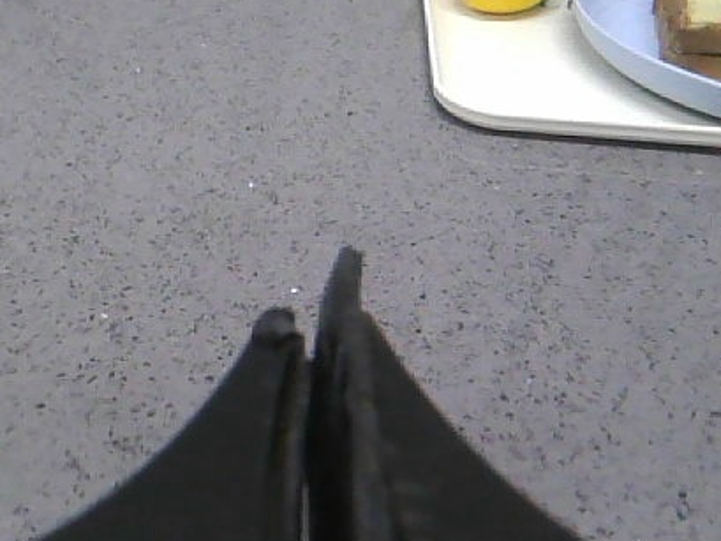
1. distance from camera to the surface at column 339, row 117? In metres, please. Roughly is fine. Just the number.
0.45
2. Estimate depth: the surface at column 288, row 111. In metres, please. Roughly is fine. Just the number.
0.45
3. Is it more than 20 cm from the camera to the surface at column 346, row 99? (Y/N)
Y.
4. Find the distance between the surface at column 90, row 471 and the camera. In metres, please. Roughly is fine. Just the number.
0.27
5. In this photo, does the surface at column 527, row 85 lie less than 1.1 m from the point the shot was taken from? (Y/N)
Y.
